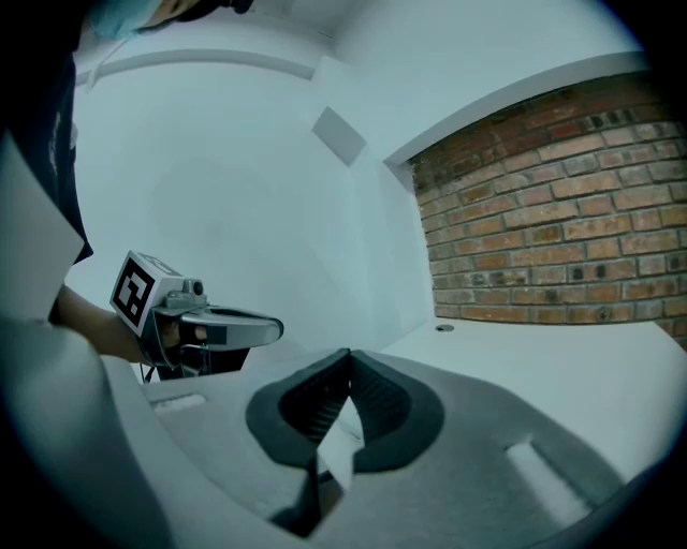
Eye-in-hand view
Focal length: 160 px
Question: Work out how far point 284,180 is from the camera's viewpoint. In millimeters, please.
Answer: 529 mm

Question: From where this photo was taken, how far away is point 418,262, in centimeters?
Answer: 61.6 cm

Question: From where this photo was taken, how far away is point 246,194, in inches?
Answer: 18.2 in

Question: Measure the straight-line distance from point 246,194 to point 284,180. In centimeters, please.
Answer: 14.9 cm

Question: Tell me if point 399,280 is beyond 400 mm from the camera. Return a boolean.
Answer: true

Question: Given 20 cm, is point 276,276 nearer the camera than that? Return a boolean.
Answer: false

